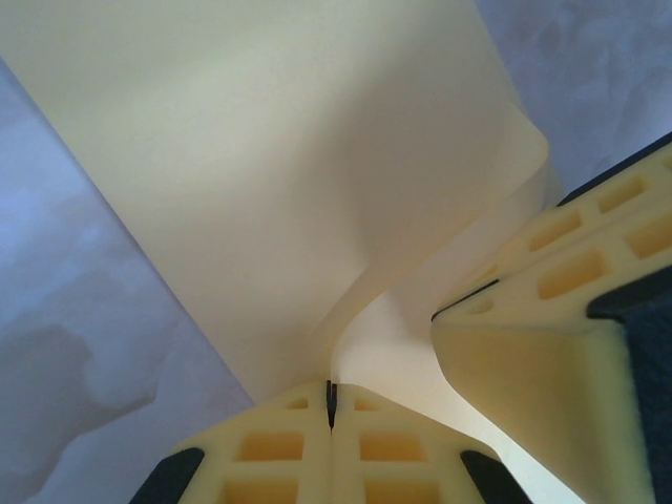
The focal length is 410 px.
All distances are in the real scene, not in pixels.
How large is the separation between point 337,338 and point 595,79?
10.3cm

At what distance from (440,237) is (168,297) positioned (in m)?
0.065

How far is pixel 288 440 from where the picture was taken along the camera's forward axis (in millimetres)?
72

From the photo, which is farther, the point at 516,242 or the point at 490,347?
the point at 516,242

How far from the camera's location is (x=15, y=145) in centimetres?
7.6

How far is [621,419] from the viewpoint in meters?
0.048

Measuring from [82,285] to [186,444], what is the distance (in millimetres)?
38

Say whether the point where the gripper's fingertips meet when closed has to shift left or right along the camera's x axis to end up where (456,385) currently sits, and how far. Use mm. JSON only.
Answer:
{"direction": "right", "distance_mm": 24}

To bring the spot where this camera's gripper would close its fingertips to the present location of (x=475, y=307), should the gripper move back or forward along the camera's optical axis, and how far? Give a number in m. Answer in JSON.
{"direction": "back", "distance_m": 0.022}

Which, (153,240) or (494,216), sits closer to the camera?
(153,240)

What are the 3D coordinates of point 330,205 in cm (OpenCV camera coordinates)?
(0.0, -1.1, 9.4)

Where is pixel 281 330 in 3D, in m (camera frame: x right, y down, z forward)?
(-0.011, 0.017, 0.093)

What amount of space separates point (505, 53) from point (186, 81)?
80 mm

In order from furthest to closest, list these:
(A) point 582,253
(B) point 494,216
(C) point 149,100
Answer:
(B) point 494,216
(C) point 149,100
(A) point 582,253

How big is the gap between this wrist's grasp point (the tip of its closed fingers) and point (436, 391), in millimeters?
29

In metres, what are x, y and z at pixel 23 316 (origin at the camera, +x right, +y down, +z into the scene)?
(-0.058, 0.012, 0.078)

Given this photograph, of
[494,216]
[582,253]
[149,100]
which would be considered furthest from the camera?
[494,216]

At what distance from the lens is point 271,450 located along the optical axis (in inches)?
2.86

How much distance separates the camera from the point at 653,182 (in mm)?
66

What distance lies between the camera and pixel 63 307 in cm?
8.0

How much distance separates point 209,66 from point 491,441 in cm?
11.6

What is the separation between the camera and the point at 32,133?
0.077m

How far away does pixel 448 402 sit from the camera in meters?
0.106

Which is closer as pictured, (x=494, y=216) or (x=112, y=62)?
(x=112, y=62)

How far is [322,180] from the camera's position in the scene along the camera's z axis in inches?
3.69

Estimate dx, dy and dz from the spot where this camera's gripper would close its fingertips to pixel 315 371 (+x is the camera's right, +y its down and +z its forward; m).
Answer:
(-0.004, -0.008, 0.002)
